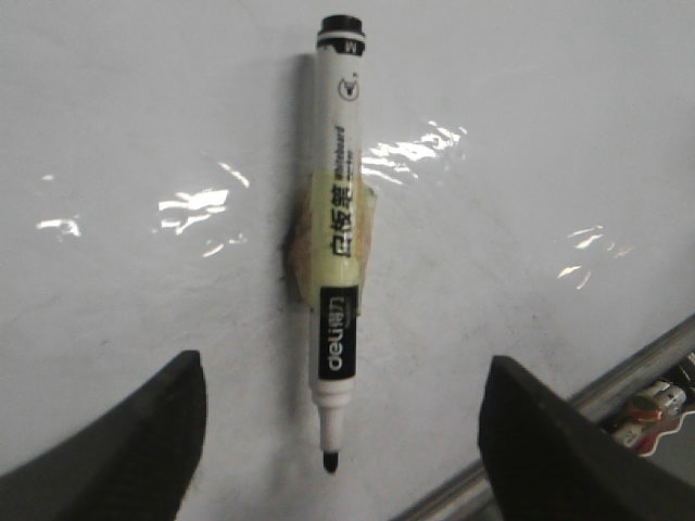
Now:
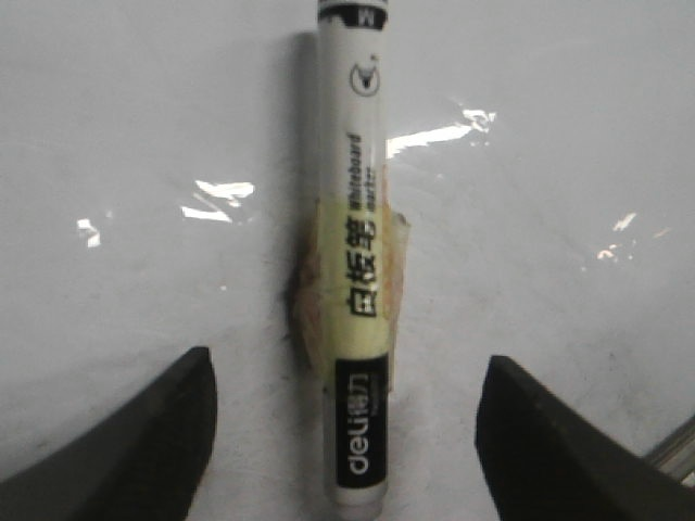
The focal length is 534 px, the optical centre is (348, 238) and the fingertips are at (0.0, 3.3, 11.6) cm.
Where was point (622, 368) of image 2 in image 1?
[543, 328]
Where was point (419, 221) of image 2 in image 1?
[384, 198]
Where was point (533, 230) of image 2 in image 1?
[473, 213]
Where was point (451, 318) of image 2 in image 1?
[406, 275]
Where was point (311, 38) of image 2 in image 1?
[309, 58]
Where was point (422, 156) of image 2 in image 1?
[390, 151]
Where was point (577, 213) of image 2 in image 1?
[508, 203]
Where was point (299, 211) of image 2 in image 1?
[296, 184]
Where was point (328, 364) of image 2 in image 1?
[315, 291]
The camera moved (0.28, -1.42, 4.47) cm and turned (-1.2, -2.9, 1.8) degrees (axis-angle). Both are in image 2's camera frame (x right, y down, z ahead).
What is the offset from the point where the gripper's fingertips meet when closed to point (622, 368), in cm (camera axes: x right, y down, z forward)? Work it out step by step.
Match in image 1: (543, 328)
Lens distortion: small
Corrected for the turn = (543, 328) rotated by (1.2, 2.9, -1.8) degrees = (576, 312)
Parallax in y = 312 - 368 = -56 px
Pixels from centre = 312 - 238 = 74 px
Depth = (focal length * move down - pixels from centre * move ahead) / parallax = (534 * (-1.42) - 74 * 4.47) / (-56) = (-758.28 - 330.78) / (-56) = -1089.06 / (-56) = 19.4 cm
Right of the camera = (x - centre x) * depth / focal length = (622 - 348) * 19.4 / 534 = 10.0 cm
Down from the camera = (y - centre y) * depth / focal length = (368 - 238) * 19.4 / 534 = 4.7 cm
From the fingertips = (right, down, depth) - fingertips = (10.0, 4.7, 19.4) - (0.0, 3.3, 11.6) = (10.0, 1.4, 7.8) cm
Is that point where the fingertips would close? no
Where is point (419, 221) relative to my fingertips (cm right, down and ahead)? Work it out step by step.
Match in image 1: (384, 198)
Lens distortion: small
Corrected for the turn = (384, 198) rotated by (1.2, 2.9, -1.8) degrees = (410, 185)
Parallax in y = 185 - 221 = -36 px
Pixels from centre = 185 - 238 = -53 px
Depth = (focal length * move down - pixels from centre * move ahead) / parallax = (534 * (-1.42) - (-53) * 4.47) / (-36) = (-758.28 - (-236.91)) / (-36) = -521.37 / (-36) = 14.5 cm
Right of the camera = (x - centre x) * depth / focal length = (419 - 348) * 14.5 / 534 = 1.9 cm
Down from the camera = (y - centre y) * depth / focal length = (221 - 238) * 14.5 / 534 = -0.5 cm
From the fingertips = (right, down, depth) - fingertips = (1.9, -0.5, 14.5) - (0.0, 3.3, 11.6) = (1.9, -3.8, 2.9) cm
Is that point where the fingertips would close? no
